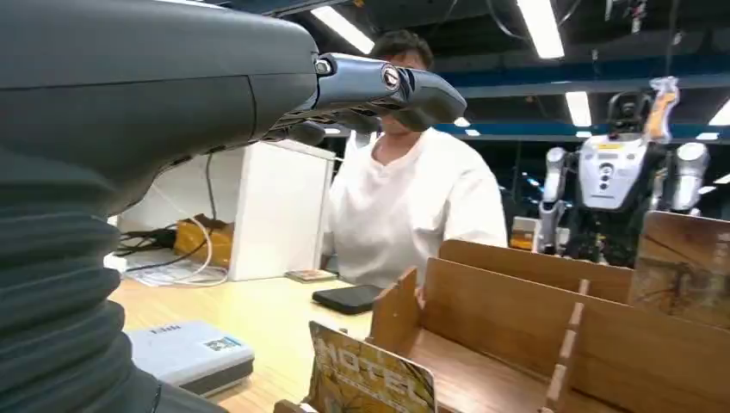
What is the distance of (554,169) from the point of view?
189.6cm

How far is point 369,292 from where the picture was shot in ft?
1.920

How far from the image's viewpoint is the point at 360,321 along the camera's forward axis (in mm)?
492

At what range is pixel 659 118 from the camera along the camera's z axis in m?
1.531
